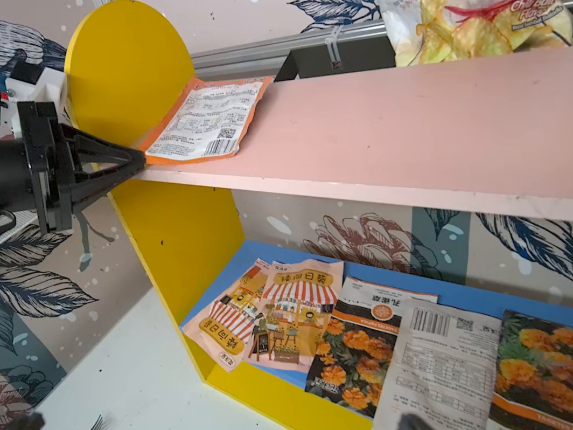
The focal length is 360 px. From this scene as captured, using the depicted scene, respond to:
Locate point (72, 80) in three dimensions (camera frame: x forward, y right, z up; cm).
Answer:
(33.3, -21.5, 12.8)

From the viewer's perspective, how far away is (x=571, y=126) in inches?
9.89

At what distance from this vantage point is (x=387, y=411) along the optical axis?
1.272 ft

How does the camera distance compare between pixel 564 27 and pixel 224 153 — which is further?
pixel 564 27

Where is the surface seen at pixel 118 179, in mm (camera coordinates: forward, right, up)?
(306, -152, 30)

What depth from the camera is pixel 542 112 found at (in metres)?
0.269

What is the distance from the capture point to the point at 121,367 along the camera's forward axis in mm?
656

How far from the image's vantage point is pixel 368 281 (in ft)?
1.751

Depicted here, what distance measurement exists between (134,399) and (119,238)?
1.145 ft

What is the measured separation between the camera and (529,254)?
636 mm

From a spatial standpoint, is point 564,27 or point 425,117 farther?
point 564,27

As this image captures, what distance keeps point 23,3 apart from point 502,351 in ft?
2.770

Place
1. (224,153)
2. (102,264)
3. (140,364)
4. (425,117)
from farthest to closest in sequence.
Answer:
(102,264), (140,364), (224,153), (425,117)

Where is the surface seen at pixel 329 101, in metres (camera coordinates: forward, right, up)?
(0.365, 0.037, 0.100)

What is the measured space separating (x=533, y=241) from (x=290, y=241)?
1.400 feet

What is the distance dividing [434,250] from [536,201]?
51.5cm

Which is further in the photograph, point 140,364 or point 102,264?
point 102,264

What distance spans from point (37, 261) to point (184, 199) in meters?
0.389

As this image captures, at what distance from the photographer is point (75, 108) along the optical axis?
1.115 feet

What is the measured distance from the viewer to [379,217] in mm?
723

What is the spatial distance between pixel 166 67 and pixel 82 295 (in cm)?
54.3

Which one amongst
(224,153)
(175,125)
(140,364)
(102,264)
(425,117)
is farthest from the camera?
(102,264)

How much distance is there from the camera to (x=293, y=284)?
0.545 metres
